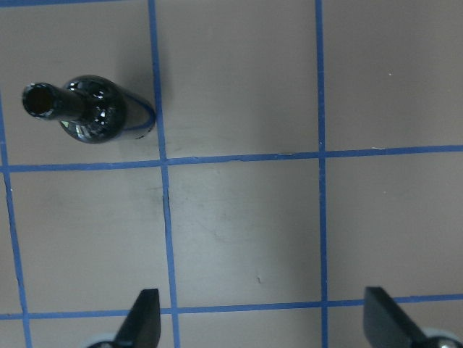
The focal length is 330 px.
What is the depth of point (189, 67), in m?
0.490
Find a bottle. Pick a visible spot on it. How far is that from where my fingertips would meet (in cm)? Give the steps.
Where the fingertips would meet: pixel (259, 295), depth ≈ 16.0 cm
Bottle: pixel (94, 109), depth ≈ 32.2 cm
Forward = object depth - fingertip depth = 32.2 - 16.0 = 16.2 cm
Right of the fingertips ≈ -14.7 cm
Down from the fingertips ≈ -12.0 cm
Straight-line distance = sqrt(forward^2 + right^2 + down^2) = sqrt(16.2^2 + (-14.7)^2 + (-12.0)^2) = 25.0 cm
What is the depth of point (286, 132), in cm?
50.1
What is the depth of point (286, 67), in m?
0.490
